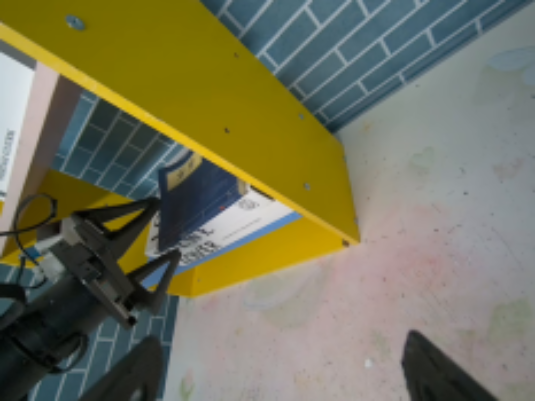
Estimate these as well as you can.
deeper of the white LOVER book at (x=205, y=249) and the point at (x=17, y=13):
The white LOVER book at (x=205, y=249).
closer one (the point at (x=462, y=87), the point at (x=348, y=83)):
The point at (x=462, y=87).
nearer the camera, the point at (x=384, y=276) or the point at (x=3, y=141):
The point at (x=3, y=141).
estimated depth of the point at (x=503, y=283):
269 millimetres.
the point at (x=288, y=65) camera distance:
459 millimetres.
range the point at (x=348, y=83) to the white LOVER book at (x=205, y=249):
395 millimetres.
